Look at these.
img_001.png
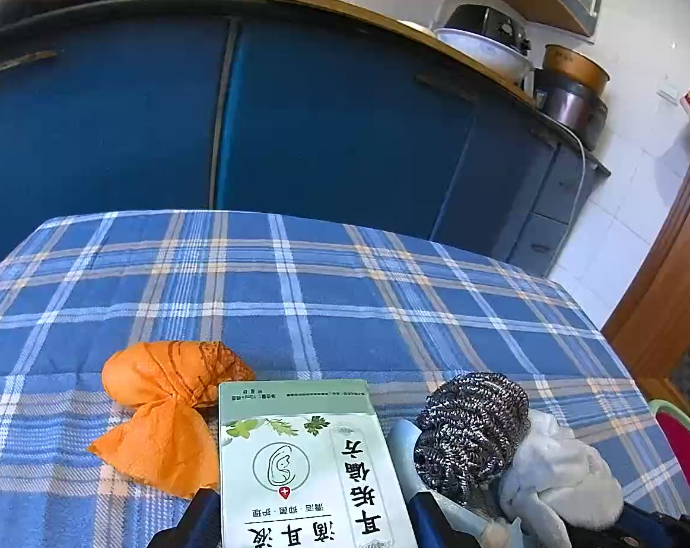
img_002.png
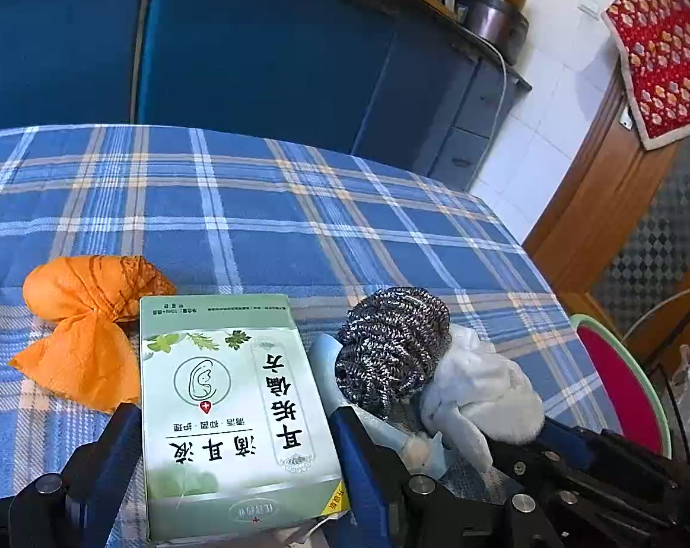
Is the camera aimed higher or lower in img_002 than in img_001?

Lower

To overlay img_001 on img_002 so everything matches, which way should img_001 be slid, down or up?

Up

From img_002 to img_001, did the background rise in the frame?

No

